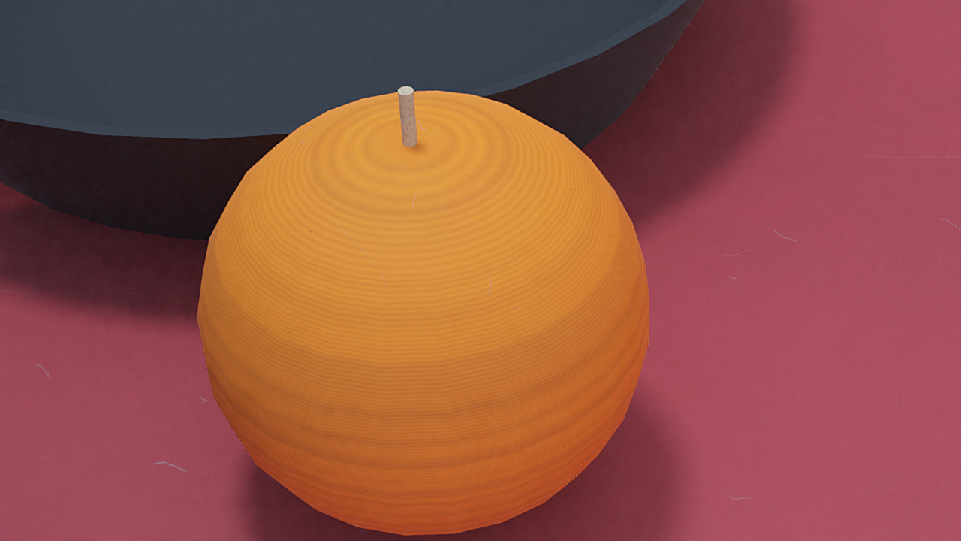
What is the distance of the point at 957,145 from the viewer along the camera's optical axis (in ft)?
1.335

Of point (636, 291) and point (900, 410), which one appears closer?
point (636, 291)

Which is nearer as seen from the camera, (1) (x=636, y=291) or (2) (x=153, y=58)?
(1) (x=636, y=291)

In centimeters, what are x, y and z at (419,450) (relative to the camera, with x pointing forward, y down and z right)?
(28.1, 2.9, -1.0)

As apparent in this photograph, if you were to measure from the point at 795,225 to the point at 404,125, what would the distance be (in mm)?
129

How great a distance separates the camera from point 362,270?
10.90 inches

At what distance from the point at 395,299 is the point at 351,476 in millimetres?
32

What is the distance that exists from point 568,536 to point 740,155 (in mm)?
123

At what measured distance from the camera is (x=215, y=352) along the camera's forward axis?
0.297m

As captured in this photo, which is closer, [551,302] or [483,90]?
[551,302]

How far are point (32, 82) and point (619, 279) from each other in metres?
0.204

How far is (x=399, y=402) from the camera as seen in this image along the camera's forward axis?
0.277m

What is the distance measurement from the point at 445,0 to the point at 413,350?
202mm

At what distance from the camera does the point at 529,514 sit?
0.325 meters

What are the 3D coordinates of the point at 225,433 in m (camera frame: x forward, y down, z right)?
(0.345, 0.032, -0.050)

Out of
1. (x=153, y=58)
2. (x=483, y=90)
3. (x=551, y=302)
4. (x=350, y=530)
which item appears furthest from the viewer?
(x=153, y=58)

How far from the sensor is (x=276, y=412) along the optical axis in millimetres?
286

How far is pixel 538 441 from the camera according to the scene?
28.7 centimetres

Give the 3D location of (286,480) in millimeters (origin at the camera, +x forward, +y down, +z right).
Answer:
(298, 35, -33)

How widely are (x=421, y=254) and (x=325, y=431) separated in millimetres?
33

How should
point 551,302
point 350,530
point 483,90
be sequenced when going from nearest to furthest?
point 551,302 < point 350,530 < point 483,90

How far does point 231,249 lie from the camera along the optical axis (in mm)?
293

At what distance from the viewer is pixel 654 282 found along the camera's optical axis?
375 mm
